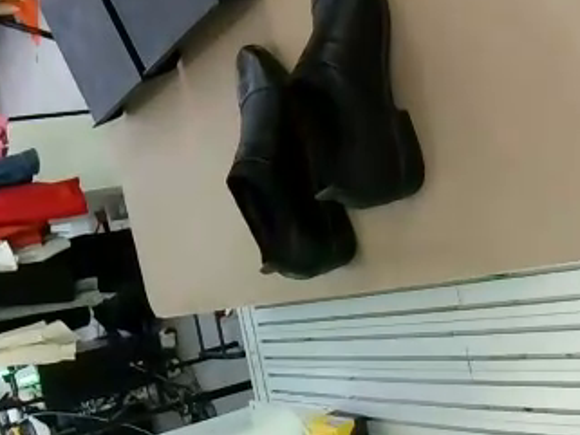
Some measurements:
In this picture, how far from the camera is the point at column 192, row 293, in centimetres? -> 101.2 cm.
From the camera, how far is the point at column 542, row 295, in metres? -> 0.657 m.
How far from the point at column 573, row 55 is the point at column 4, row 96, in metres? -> 5.771 m.
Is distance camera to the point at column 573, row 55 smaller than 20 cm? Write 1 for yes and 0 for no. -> 0
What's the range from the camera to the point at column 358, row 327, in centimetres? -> 91.7 cm.
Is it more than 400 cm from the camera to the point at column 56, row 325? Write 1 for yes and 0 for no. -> 0
